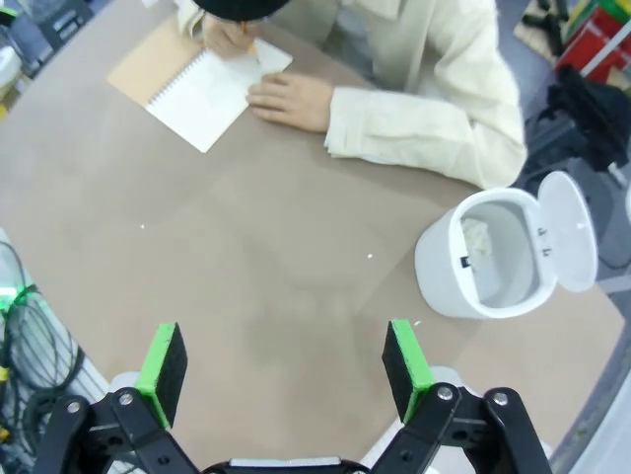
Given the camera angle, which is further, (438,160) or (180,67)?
(180,67)

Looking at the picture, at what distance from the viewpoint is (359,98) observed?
0.449 m

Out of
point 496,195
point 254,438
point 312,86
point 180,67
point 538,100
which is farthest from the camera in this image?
point 538,100

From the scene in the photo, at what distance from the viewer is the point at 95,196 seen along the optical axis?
1.597 ft

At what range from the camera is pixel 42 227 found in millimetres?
479

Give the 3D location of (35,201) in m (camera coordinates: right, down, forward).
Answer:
(-0.491, -0.076, 0.487)

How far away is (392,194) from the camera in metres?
0.485

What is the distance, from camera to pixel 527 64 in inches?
61.20

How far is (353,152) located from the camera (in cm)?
46.9

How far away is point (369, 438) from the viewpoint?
0.429 meters

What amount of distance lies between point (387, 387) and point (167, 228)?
372 mm

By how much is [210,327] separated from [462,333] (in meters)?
0.340

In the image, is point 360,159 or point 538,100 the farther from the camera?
point 538,100

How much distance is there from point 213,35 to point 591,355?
782 mm

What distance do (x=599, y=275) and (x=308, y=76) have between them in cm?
167.4

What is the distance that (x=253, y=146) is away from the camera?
0.497m

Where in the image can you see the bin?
(494, 262)

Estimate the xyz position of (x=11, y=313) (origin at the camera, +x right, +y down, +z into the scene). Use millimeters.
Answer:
(-672, 150, 573)
